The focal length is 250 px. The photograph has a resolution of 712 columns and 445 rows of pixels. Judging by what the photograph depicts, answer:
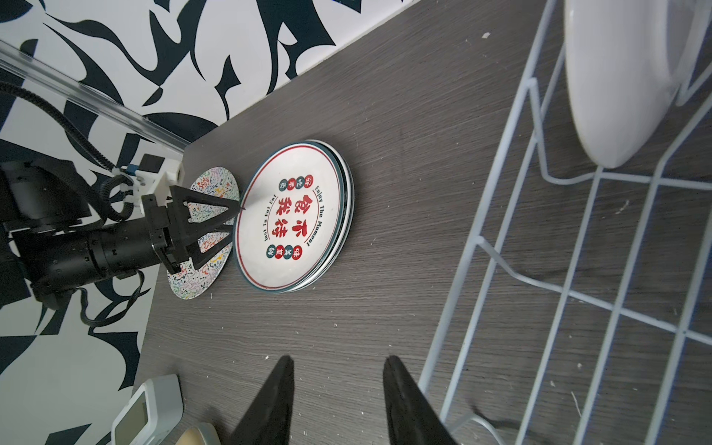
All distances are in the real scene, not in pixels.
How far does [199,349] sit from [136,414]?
0.130m

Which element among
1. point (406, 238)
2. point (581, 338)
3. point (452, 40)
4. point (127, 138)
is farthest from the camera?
point (127, 138)

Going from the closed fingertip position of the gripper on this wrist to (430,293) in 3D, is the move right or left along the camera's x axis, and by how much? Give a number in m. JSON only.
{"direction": "right", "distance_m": 0.089}

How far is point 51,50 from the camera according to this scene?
0.478 meters

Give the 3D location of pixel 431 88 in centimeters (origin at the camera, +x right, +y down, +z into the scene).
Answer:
(10.9, -15.5, 29.9)

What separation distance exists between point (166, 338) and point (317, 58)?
0.589 meters

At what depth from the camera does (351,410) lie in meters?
0.257

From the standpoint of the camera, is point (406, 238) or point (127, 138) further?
point (127, 138)

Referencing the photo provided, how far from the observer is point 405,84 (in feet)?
1.055

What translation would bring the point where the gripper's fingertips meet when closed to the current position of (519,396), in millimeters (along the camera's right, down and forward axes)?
(137, 70, 93)

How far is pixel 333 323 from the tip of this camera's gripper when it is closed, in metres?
0.209

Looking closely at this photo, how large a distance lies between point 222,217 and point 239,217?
0.073 m

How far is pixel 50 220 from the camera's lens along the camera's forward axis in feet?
0.808

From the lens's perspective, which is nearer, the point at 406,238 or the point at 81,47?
the point at 406,238

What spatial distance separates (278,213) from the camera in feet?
1.229

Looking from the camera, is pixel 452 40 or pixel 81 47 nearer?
pixel 452 40

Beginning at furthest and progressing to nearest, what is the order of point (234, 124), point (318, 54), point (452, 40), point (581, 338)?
1. point (234, 124)
2. point (318, 54)
3. point (452, 40)
4. point (581, 338)

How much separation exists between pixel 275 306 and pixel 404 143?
0.269 metres

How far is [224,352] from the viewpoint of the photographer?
0.389 metres

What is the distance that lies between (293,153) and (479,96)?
245mm

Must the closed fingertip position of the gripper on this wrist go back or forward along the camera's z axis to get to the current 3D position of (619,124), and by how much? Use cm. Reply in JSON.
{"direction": "forward", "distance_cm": 3.4}

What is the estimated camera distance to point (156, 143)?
67.7 cm

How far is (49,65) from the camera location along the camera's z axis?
0.507 m

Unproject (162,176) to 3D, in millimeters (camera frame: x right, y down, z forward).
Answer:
(-238, -62, 334)

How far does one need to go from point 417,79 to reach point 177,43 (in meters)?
0.448

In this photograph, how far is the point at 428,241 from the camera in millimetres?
255

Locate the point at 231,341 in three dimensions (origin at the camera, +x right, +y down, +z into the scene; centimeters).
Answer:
(-16.9, 16.9, 38.9)
